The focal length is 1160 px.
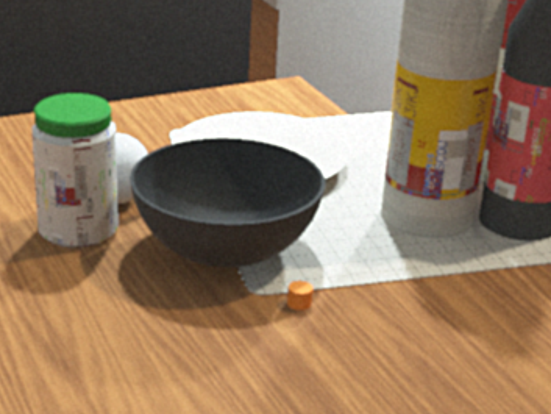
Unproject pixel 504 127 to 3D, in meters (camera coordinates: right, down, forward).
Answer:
(0.203, -0.070, 1.051)

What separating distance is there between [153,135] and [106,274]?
0.972 ft

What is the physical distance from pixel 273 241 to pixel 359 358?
5.05 inches

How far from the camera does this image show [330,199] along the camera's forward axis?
3.741 ft

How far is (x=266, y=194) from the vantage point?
1086mm

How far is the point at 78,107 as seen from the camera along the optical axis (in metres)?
1.01

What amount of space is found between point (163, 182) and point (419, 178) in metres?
0.23

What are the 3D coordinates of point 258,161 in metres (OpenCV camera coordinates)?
(-0.017, -0.042, 1.091)

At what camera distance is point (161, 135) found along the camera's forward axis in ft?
4.14

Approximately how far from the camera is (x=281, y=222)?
956mm

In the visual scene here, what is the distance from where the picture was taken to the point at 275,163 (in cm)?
108.4

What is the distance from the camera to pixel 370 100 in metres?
2.53

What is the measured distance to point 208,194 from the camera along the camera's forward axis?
1.09 metres
